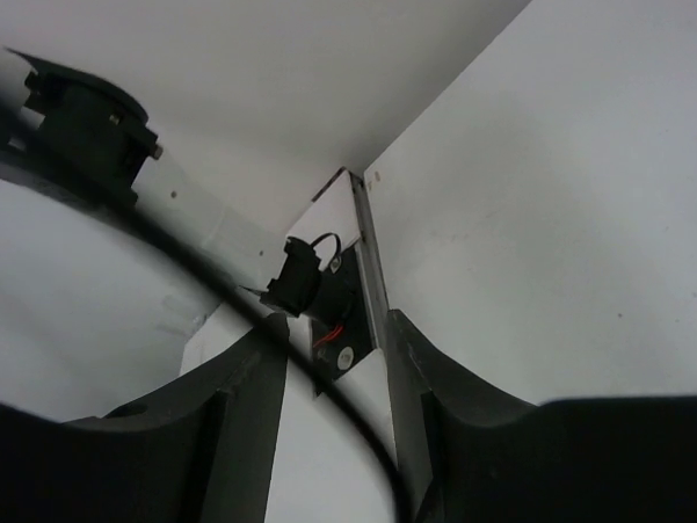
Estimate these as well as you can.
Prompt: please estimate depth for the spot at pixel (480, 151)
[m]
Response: Around 0.552 m

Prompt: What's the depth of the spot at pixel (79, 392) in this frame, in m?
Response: Around 1.233 m

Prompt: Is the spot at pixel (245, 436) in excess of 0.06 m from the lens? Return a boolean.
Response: True

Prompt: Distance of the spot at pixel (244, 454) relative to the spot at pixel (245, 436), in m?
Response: Around 0.003 m

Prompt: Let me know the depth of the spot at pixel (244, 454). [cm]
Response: Around 8.8 cm

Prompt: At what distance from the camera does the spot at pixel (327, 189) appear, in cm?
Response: Around 85.3 cm

